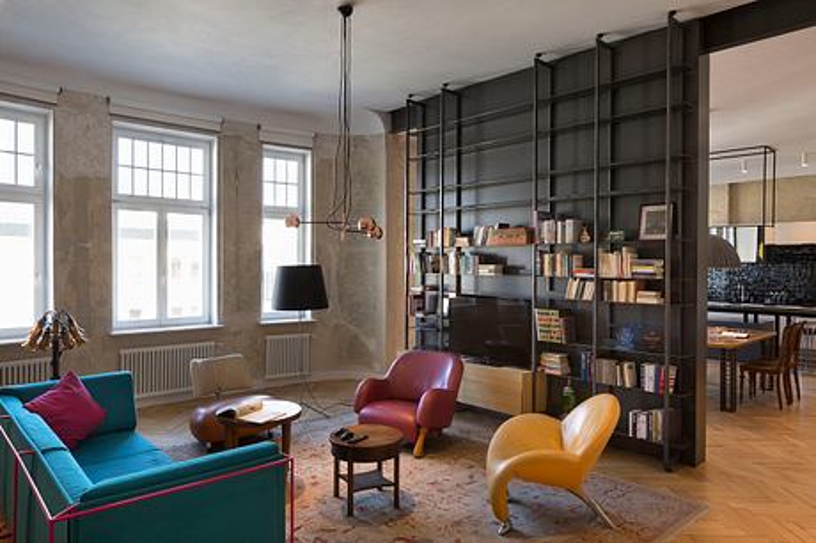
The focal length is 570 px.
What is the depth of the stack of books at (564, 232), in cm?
494.9
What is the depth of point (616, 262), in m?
4.568
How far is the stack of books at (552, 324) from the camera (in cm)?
502.7
